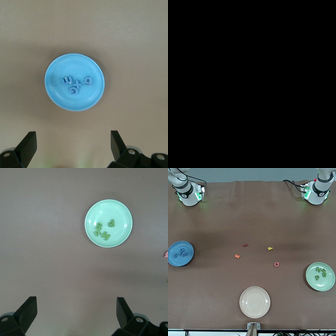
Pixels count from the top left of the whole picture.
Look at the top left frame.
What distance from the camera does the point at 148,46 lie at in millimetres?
414

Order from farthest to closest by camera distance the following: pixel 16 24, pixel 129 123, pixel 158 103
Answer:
pixel 129 123, pixel 158 103, pixel 16 24

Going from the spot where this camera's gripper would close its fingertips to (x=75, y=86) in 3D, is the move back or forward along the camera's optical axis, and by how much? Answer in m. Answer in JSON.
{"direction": "forward", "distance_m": 0.304}

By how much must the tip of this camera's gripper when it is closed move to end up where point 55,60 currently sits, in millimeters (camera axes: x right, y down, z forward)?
(-78, -134, 262)

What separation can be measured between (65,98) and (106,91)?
0.146 m

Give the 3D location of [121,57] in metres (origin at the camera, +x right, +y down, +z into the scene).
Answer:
(0.118, -0.085, 0.430)

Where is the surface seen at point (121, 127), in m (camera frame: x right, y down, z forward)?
(0.140, 0.164, 0.509)

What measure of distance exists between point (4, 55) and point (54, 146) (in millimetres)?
406

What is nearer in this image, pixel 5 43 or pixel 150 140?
pixel 5 43

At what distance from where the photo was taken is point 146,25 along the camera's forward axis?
1.302ft

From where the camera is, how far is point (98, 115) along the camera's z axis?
1.643ft

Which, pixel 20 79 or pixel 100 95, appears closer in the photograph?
pixel 100 95

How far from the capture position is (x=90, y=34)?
1.367 ft

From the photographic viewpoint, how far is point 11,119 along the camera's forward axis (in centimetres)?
53.9

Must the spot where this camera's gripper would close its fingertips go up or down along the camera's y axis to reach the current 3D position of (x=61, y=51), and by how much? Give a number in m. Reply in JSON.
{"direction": "up", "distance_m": 0.166}

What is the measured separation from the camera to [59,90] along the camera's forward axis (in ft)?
1.571

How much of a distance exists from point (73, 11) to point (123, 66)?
0.743 feet

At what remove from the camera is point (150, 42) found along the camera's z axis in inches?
16.15

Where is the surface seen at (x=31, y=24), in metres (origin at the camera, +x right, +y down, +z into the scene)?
(-0.165, -0.188, 0.422)

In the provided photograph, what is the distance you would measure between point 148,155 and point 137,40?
0.449m

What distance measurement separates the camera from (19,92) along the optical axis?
499 mm

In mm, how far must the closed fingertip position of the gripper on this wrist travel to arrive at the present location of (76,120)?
361

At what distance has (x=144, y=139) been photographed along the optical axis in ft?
1.694

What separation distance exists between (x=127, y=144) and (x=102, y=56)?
0.356m

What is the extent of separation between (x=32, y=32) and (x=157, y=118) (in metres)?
0.519

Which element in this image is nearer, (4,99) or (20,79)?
(20,79)

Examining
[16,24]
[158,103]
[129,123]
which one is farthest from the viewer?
[129,123]
